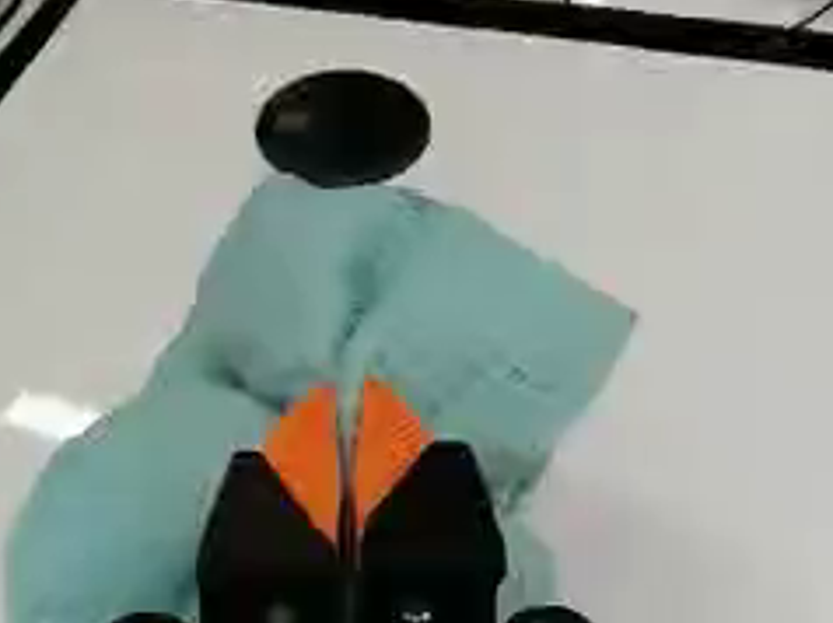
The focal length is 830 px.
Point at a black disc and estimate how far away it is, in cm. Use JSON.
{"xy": [344, 131], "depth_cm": 41.4}
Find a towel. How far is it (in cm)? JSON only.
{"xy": [502, 323], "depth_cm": 20.9}
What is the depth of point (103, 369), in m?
0.332
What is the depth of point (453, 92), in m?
0.432
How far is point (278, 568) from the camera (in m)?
0.126
